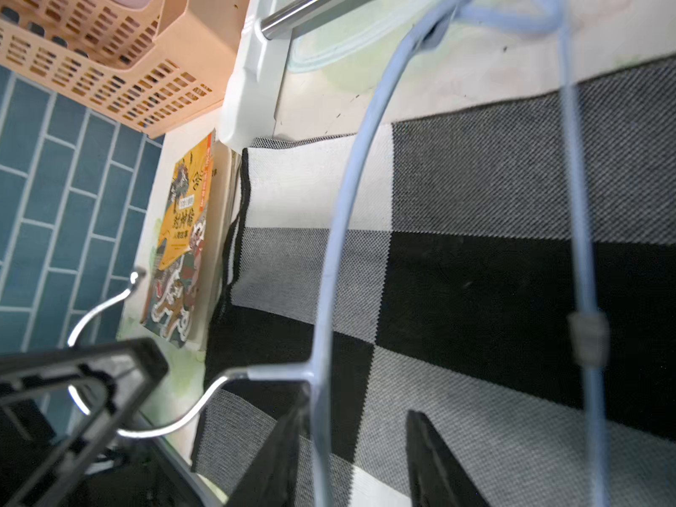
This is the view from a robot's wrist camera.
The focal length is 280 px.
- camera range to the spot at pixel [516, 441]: 5 inches
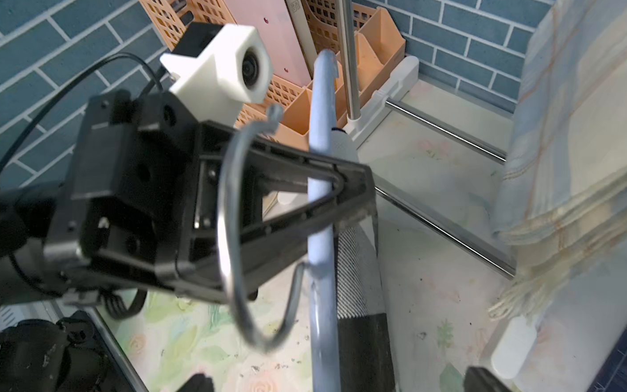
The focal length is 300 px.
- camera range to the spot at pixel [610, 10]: 8 inches
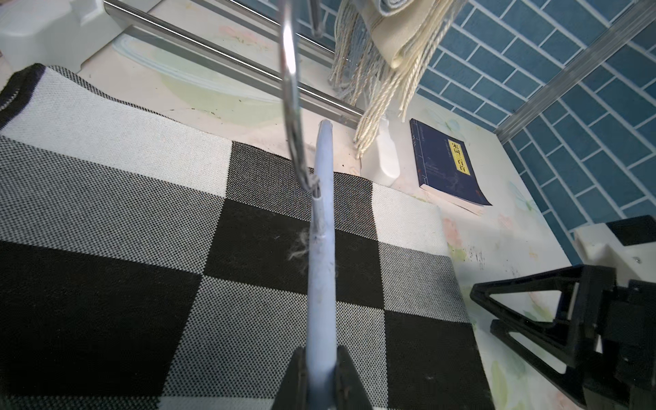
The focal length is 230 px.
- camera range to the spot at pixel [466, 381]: 9 inches
